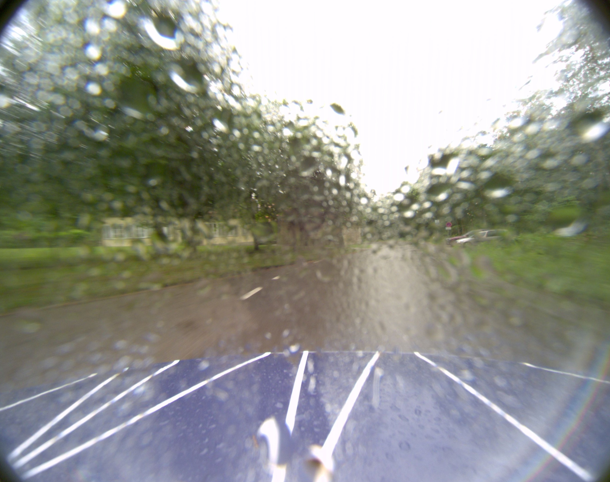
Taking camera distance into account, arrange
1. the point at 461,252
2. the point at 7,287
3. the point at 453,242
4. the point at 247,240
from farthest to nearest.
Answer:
the point at 247,240 > the point at 453,242 > the point at 461,252 > the point at 7,287

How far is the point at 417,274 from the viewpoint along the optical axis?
9768mm

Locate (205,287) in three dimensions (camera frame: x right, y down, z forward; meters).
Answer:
(-4.00, 1.85, 8.68)

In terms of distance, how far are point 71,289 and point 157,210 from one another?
9283 millimetres

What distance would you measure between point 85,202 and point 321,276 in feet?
46.7

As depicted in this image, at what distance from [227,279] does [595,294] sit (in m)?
11.9

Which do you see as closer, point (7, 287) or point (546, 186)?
point (7, 287)

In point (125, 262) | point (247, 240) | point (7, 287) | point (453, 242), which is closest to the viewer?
point (7, 287)

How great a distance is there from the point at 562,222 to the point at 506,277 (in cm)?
2610

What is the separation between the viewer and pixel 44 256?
14.5m

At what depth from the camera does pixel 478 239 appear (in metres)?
20.1

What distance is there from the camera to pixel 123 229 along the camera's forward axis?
86.1 ft

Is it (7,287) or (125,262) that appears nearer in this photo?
(7,287)

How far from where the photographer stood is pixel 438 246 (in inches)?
1111

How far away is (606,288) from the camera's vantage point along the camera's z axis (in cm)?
527

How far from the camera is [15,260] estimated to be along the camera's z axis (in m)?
12.6

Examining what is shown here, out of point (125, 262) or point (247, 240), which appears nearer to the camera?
point (125, 262)

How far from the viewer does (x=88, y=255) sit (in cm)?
1553

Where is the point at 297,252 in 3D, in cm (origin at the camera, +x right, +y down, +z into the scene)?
(-68, 103, 1904)

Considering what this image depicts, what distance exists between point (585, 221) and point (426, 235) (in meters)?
29.5

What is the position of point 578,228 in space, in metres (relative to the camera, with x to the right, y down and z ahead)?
(36.24, -1.68, 28.31)

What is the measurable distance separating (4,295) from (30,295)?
1.46 ft

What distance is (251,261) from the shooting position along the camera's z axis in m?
13.0
